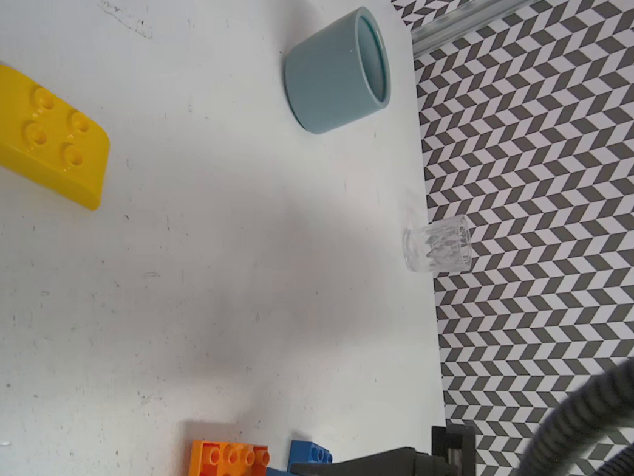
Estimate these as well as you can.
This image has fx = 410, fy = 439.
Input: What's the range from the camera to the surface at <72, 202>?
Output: 19.6 cm
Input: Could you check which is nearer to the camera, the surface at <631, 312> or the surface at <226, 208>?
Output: the surface at <226, 208>
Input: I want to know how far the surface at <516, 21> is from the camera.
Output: 86.5 cm
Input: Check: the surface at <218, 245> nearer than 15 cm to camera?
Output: no
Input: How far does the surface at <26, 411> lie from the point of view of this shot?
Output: 15.3 cm
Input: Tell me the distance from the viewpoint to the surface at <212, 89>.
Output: 31.8 cm
